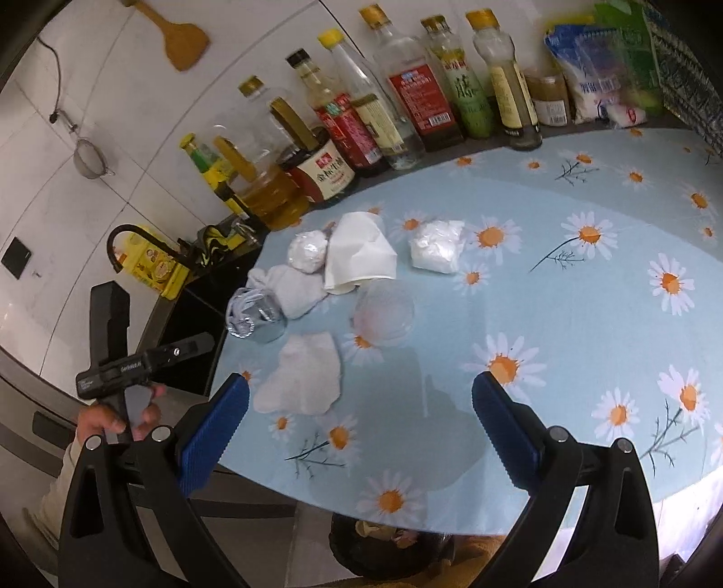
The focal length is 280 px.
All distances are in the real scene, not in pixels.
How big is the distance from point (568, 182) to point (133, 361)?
0.524m

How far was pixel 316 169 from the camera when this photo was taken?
1.304ft

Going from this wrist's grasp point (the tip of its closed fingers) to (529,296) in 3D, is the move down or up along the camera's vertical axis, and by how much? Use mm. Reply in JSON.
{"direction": "up", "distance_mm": 40}

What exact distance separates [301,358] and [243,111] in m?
0.389

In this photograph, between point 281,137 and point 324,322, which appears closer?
point 324,322

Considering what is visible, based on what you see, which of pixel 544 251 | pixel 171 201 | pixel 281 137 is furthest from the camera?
pixel 171 201

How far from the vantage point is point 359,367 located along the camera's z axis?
259mm

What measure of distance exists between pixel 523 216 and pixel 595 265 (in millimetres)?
96

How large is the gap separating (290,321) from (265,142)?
1.020ft

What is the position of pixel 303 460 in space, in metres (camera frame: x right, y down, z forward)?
(-0.053, 0.154, 0.234)

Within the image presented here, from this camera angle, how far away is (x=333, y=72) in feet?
0.988

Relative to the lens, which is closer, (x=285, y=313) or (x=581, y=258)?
(x=581, y=258)

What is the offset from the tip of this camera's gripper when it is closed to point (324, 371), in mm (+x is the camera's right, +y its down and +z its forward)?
(-30, 24, 102)

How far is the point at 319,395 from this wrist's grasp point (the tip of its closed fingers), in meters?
0.108

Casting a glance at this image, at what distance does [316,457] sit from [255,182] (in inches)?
17.07

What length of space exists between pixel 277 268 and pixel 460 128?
35.2 centimetres

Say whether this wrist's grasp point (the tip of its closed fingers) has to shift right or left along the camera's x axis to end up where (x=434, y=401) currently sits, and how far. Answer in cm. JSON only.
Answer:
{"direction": "right", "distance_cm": 5.9}

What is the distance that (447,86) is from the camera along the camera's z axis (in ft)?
1.014

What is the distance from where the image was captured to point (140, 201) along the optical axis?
2.038 ft

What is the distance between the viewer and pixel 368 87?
296 mm

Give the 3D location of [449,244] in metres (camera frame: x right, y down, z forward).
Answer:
(0.082, -0.051, 0.236)

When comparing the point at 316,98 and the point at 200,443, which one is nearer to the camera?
the point at 200,443

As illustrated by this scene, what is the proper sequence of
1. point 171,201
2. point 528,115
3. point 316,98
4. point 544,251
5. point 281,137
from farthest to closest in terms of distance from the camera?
point 171,201
point 281,137
point 316,98
point 528,115
point 544,251

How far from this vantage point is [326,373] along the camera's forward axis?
0.765 ft

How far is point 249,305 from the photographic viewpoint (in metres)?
0.292

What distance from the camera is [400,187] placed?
38.3 cm

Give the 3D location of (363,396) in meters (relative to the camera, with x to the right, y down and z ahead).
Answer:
(0.004, 0.086, 0.240)
